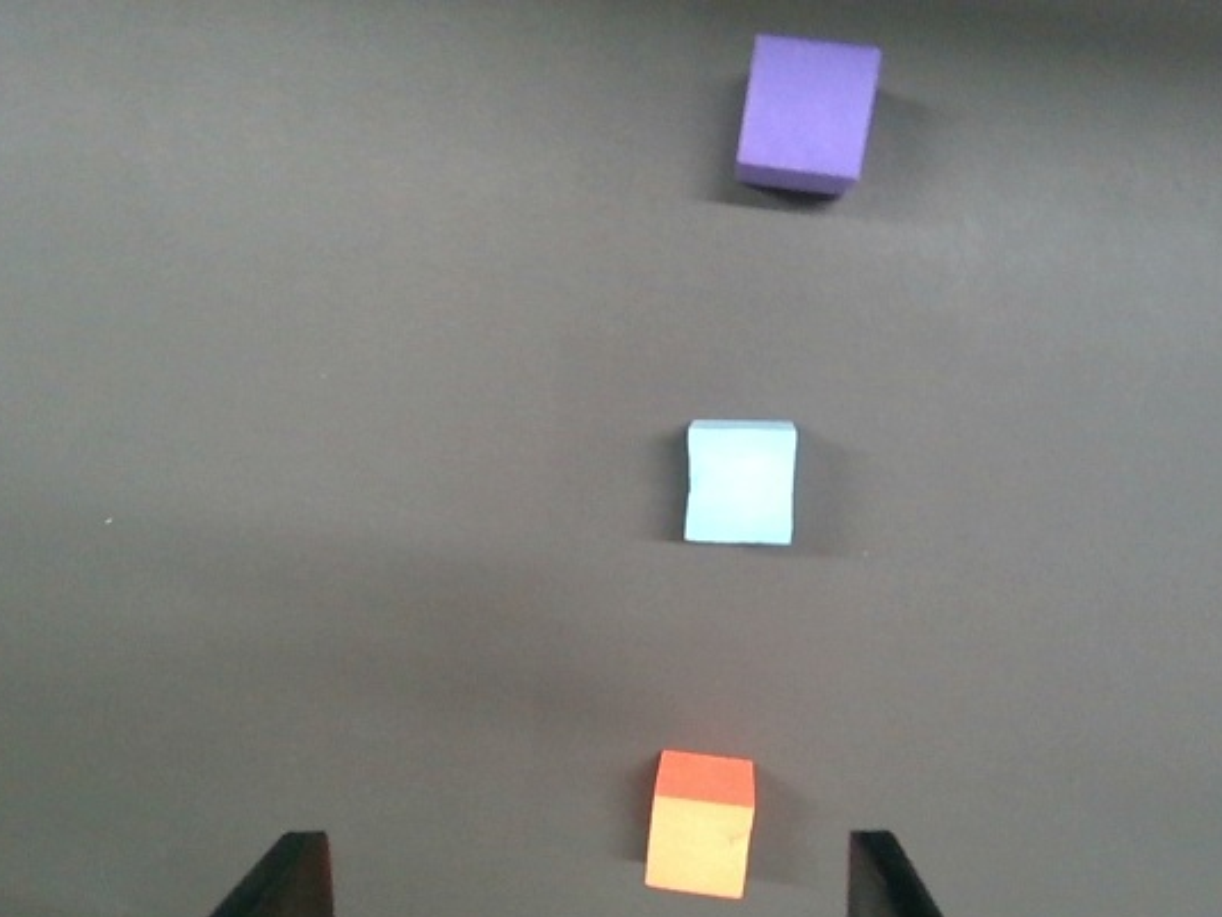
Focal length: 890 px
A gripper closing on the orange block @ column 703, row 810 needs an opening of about 6 cm.
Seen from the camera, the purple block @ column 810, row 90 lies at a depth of 44 cm.
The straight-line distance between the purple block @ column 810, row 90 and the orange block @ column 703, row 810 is 41 cm.
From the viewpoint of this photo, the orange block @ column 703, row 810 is 54 cm away.
